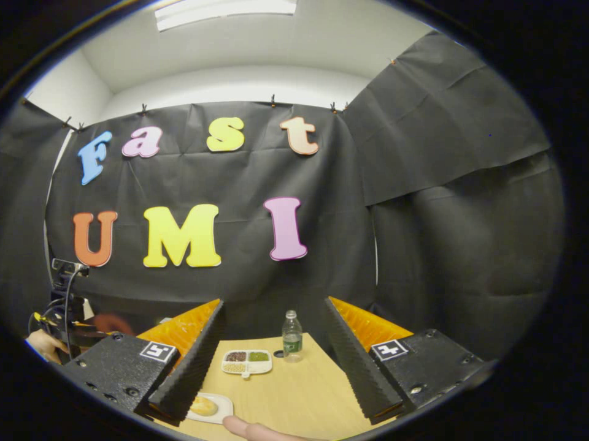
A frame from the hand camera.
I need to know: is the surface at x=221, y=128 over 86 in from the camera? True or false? False.
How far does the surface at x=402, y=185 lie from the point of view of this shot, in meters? 0.734 m.
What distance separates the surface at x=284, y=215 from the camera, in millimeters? 880 mm.
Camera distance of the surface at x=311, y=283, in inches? 33.4 in.
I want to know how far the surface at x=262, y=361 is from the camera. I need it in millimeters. 497 mm.
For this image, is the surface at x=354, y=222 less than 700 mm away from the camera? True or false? False.
